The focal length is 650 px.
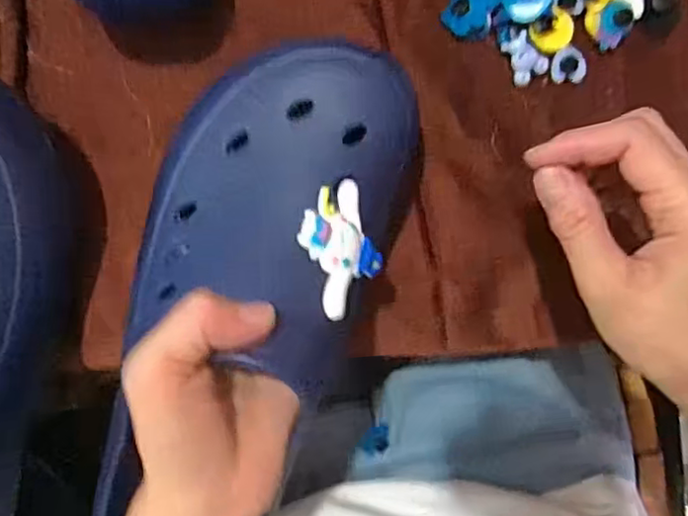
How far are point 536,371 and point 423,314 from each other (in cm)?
12.9

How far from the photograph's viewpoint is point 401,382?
0.46m

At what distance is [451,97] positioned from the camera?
36.5 cm

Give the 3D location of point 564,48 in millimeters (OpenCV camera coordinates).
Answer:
(122, -116, 360)

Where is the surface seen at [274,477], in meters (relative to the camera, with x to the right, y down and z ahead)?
(-0.029, 0.092, 0.274)

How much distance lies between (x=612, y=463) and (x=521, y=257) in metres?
0.21

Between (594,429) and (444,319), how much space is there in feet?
0.58

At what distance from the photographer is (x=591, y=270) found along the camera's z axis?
0.27 metres

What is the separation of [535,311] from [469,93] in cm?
13.1

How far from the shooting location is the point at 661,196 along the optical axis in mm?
255

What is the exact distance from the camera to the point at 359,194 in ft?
0.93

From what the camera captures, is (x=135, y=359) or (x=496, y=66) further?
(x=496, y=66)

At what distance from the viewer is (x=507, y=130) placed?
36.3 cm

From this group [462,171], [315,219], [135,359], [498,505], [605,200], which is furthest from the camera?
[498,505]

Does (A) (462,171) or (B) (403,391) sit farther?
(B) (403,391)

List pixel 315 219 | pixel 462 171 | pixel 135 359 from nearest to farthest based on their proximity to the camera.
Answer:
pixel 135 359 → pixel 315 219 → pixel 462 171

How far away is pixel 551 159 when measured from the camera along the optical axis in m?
0.28

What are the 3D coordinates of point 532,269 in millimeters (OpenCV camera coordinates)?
(106, 6, 368)

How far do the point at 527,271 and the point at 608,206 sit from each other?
7.0 centimetres

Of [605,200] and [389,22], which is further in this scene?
[389,22]

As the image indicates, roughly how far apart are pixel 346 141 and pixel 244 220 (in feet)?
0.19

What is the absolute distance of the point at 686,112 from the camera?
1.222 ft

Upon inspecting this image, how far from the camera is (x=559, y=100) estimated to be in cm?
36.6
